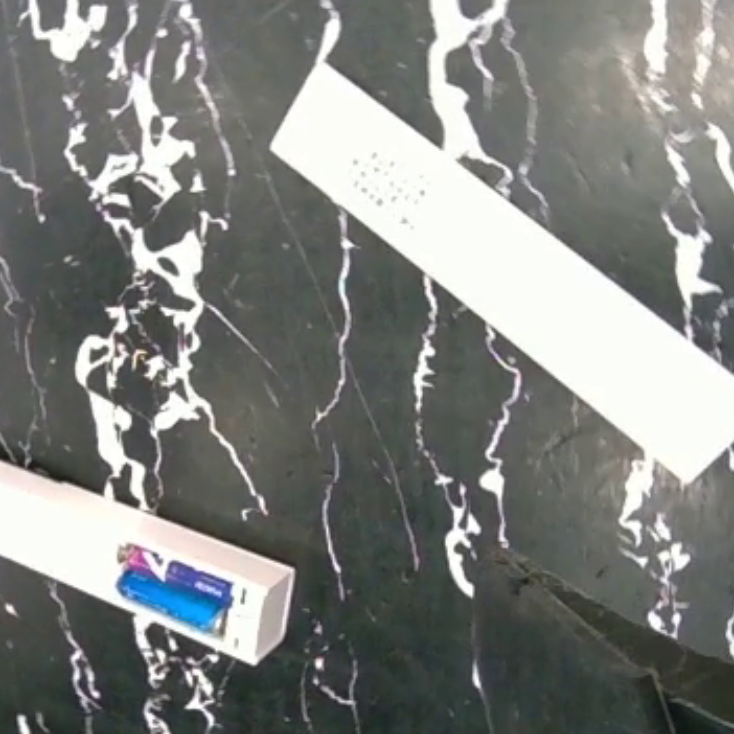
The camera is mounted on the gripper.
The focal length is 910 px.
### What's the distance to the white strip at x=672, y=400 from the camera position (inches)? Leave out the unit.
9.3

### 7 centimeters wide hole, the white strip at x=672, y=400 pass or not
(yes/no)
Yes.

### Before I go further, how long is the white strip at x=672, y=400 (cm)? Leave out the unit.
15.2

